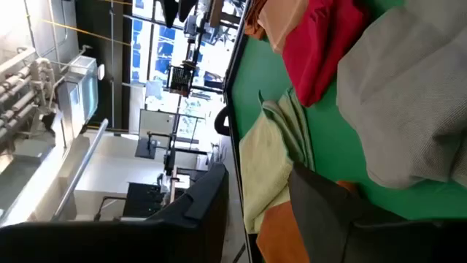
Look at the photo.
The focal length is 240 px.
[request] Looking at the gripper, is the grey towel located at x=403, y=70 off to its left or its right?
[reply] Confirmed: right.
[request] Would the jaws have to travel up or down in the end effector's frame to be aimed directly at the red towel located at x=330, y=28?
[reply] Shift up.
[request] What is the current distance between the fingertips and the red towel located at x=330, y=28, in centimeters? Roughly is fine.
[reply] The red towel located at x=330, y=28 is 22 centimeters away.
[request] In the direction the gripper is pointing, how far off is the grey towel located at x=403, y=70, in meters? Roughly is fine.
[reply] Something like 0.06 meters.
